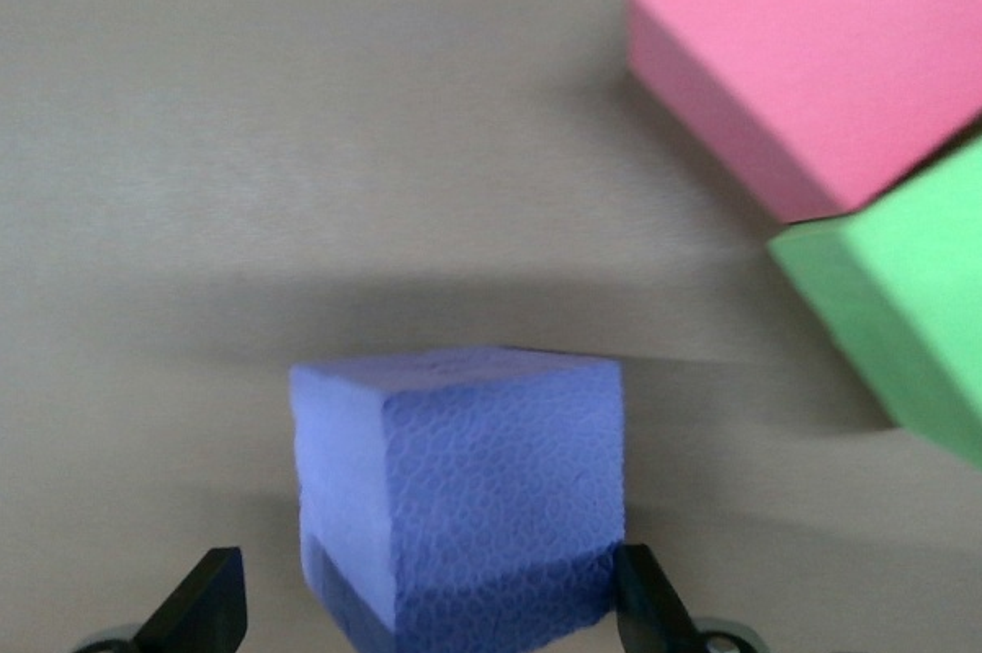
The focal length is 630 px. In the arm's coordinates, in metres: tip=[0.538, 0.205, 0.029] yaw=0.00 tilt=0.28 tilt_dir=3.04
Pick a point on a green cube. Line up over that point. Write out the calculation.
Green cube: at (896, 275)
Going straight down, the gripper lands at: (431, 555)
Gap right in the image ≈ 0.094 m
Gap up in the image ≈ 0.072 m
Image right, in the arm's axes = (cos(yaw), sin(yaw)) = (cos(0.00), sin(0.00)) = (1.000, 0.000)
Image up, in the arm's axes = (-sin(yaw), cos(yaw)) = (0.000, 1.000)
Move = gap right × image right + gap up × image up = 0.094 × (1.000, 0.000) + 0.072 × (0.000, 1.000) = (0.094, 0.072) m
Goal = tip + move = (0.538, 0.205) + (0.094, 0.072) = (0.632, 0.277) m
Distance to move = √(0.094² + 0.072²) = 0.118 m
Already lined up (within 0.02 m)? 0.118 ≥ 0.02, so no
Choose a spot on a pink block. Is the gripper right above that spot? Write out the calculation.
Pink block: at (822, 54)
Going straight down, the gripper lands at: (431, 555)
Gap right in the image ≈ 0.083 m
Gap up in the image ≈ 0.110 m
Image right, in the arm's axes = (cos(yaw), sin(yaw)) = (cos(0.00), sin(0.00)) = (1.000, 0.000)
Image up, in the arm's axes = (-sin(yaw), cos(yaw)) = (0.000, 1.000)
Move = gap right × image right + gap up × image up = 0.083 × (1.000, 0.000) + 0.110 × (0.000, 1.000) = (0.083, 0.110) m
Goal = tip + move = (0.538, 0.205) + (0.083, 0.110) = (0.621, 0.315) m
Distance to move = √(0.083² + 0.110²) = 0.138 m
Lined up (within 0.02 m)? 0.138 ≥ 0.02, so no
